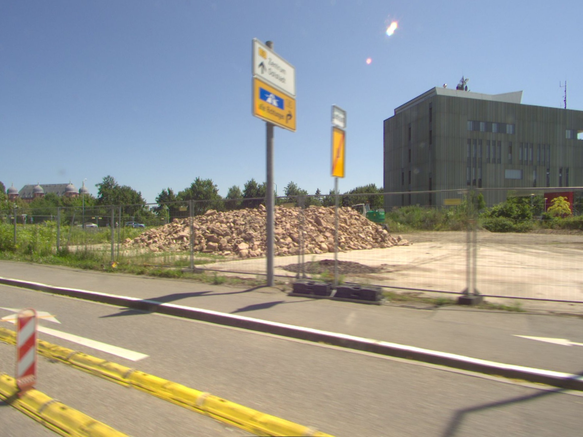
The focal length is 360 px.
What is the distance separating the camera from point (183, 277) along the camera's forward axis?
9.46 metres

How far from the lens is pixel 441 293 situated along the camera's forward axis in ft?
22.0

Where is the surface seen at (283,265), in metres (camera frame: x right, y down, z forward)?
(-0.28, 1.53, 11.94)

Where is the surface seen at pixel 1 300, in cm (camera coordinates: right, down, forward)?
(-628, 170, 755)

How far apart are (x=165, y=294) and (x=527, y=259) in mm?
13766

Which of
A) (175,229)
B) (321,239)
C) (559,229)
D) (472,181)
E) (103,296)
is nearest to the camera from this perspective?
(103,296)

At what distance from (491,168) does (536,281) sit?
6982 cm

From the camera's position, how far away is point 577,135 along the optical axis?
76.5 meters

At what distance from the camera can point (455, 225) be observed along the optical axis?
1754 inches

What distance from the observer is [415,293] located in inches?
294

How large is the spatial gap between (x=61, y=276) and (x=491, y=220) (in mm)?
51226

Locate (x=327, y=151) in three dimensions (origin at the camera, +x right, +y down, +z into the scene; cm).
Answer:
(64, -117, 656)

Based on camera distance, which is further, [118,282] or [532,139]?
[532,139]

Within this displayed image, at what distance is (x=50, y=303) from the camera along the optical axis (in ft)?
23.7

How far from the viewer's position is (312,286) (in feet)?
23.1

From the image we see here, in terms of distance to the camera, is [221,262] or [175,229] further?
[175,229]

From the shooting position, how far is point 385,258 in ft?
47.0

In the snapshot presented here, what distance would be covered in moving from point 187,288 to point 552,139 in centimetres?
8847

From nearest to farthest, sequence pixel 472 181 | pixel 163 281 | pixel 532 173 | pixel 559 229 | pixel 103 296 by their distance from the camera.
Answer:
pixel 103 296 → pixel 163 281 → pixel 559 229 → pixel 472 181 → pixel 532 173

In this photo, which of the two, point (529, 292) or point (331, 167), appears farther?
point (529, 292)

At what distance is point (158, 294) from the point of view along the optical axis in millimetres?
7439

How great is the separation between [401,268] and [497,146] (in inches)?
2793

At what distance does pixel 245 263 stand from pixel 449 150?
64292mm
